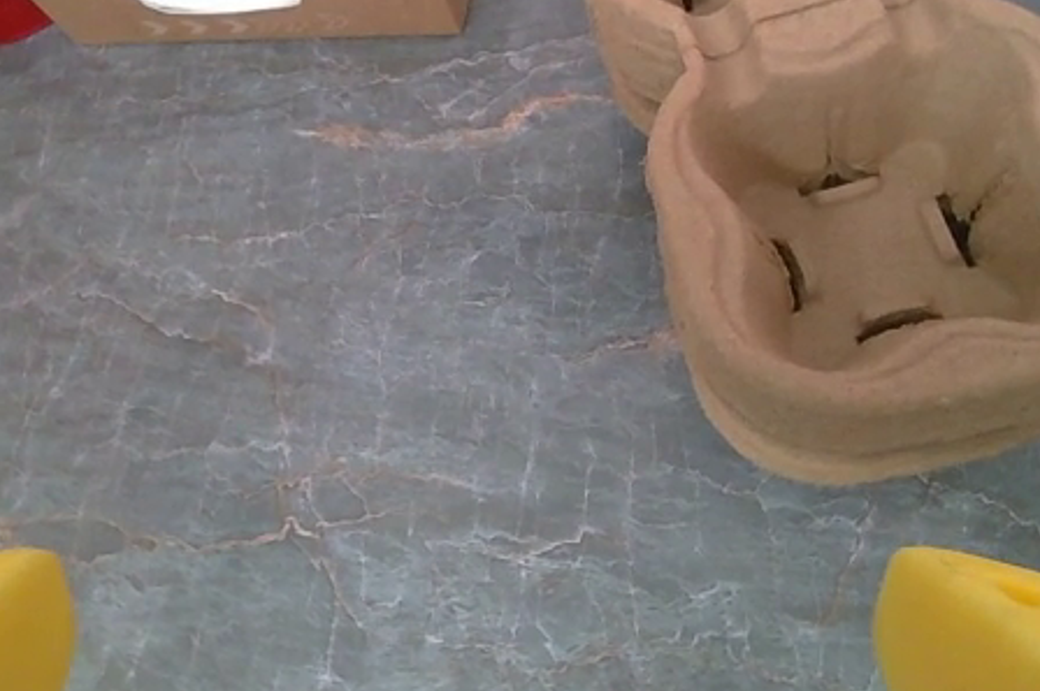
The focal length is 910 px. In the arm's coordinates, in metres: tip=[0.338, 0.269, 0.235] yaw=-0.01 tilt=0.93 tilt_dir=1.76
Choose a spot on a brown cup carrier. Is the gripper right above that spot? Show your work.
Brown cup carrier: pixel (920, 233)
Going straight down, the gripper lands at: (651, 658)
Gap right in the picture ≈ 0.087 m
Gap up in the picture ≈ 0.102 m
Picture right, in the arm's axes = (cos(yaw), sin(yaw)) = (cos(-0.01), sin(-0.01)) = (1.000, -0.010)
Picture up, in the arm's axes = (-sin(yaw), cos(yaw)) = (0.010, 1.000)
Move = gap right × picture right + gap up × picture up = 0.087 × (1.000, -0.010) + 0.102 × (0.010, 1.000) = (0.088, 0.101) m
Target = tip + move = (0.338, 0.269) + (0.088, 0.101) = (0.426, 0.370) m
Length of the move = √(0.088² + 0.101²) = 0.134 m
Lined up (within 0.02 m)? 0.134 ≥ 0.02, so no
